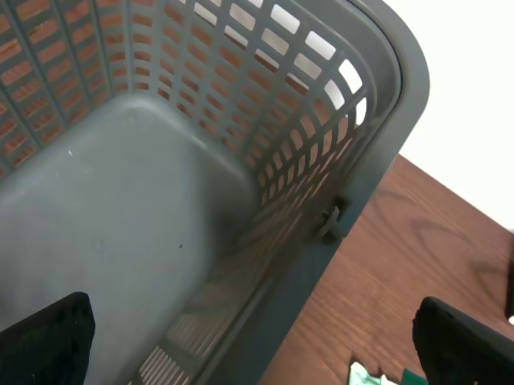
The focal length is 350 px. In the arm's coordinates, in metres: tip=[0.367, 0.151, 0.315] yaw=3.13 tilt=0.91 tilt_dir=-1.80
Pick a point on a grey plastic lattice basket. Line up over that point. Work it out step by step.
Grey plastic lattice basket: pixel (237, 105)
Going straight down, the gripper lands at: (171, 340)
Gap right in the picture ≈ 0.038 m
Gap up in the picture ≈ 0.240 m
Picture right, in the arm's axes = (cos(yaw), sin(yaw)) = (cos(3.13), sin(3.13)) = (-1.000, 0.012)
Picture up, in the arm's axes = (-sin(yaw), cos(yaw)) = (-0.012, -1.000)
Move = gap right × picture right + gap up × picture up = 0.038 × (-1.000, 0.012) + 0.240 × (-0.012, -1.000) = (-0.041, -0.240) m
Goal = tip + move = (0.367, 0.151) + (-0.041, -0.240) = (0.326, -0.089) m
Length of the move = √((-0.041)² + (-0.240)²) = 0.243 m
Lined up to begin with (within 0.02 m)? 0.243 ≥ 0.02, so no
